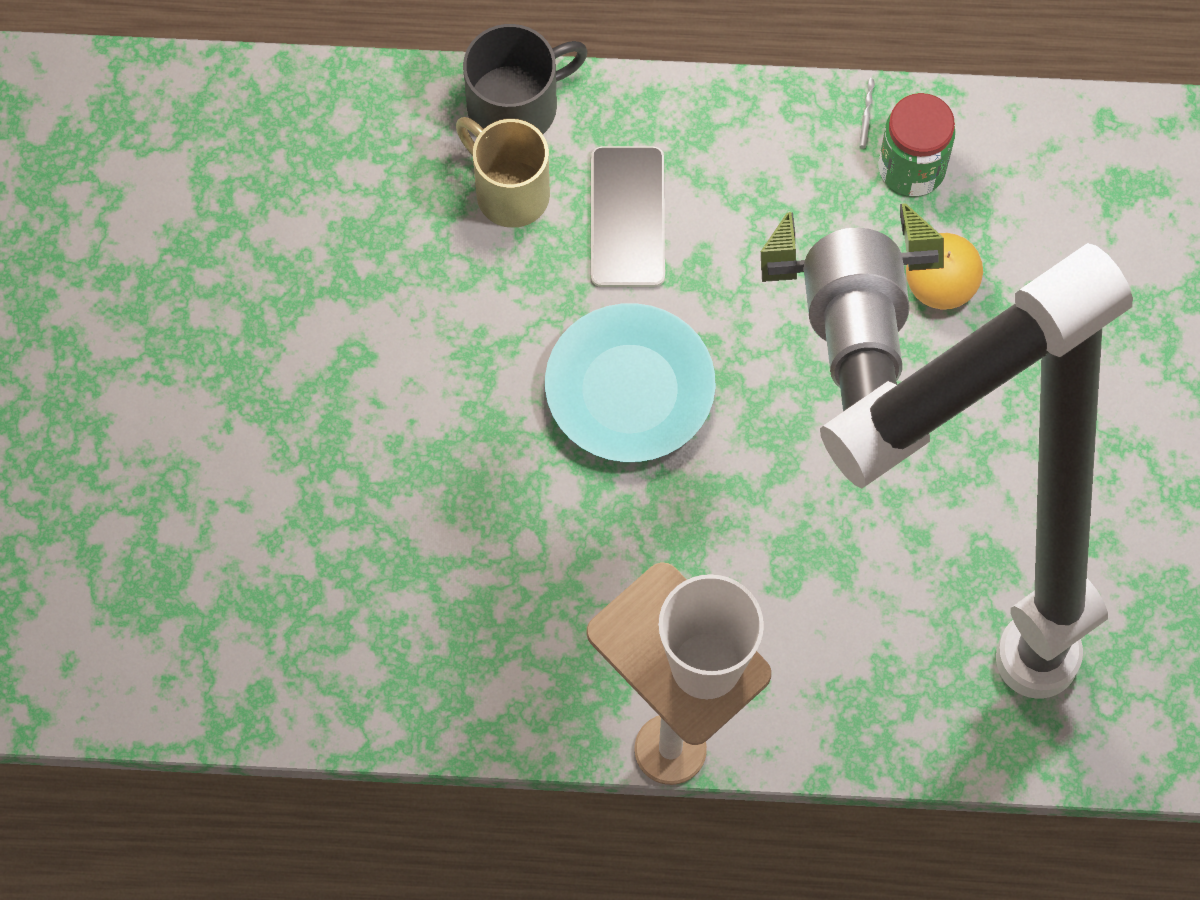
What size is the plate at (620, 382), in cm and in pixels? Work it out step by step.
Physical size ≈ 15.5 cm
Edge pixels: (545, 382), (714, 382)
Size in the image = 714 − 545 = 169 px
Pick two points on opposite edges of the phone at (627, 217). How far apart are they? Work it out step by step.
Physical size ≈ 6.8 cm
Edge pixels: (591, 217), (663, 217)
Size in the image = 663 − 591 = 72 px
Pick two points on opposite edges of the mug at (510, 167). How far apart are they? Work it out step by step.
Physical size ≈ 10.3 cm
Edge pixels: (497, 121), (527, 224)
Size in the image = √((527 − 497)² + (224 − 121)²) = 107 px
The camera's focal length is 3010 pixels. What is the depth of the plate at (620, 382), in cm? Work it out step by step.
Depth = focal length × physical size ÷ size in the image = 3010 × 15.5 ÷ 169 = 276.1 cm
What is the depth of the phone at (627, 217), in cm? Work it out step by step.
Depth = focal length × physical size ÷ size in the image = 3010 × 6.8 ÷ 72 = 284.3 cm
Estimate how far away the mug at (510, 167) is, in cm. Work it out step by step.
Depth = focal length × physical size ÷ size in the image = 3010 × 10.3 ÷ 107 = 289.7 cm
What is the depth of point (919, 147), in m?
2.751
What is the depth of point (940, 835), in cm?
329.5
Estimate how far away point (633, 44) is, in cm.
363.0
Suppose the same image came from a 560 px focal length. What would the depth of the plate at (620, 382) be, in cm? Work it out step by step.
Depth = focal length × physical size ÷ size in the image = 560 × 15.5 ÷ 169 = 51.4 cm
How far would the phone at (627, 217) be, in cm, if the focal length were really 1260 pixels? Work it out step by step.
Depth = focal length × physical size ÷ size in the image = 1260 × 6.8 ÷ 72 = 119.0 cm
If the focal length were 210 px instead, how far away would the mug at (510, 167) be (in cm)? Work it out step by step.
Depth = focal length × physical size ÷ size in the image = 210 × 10.3 ÷ 107 = 20.2 cm
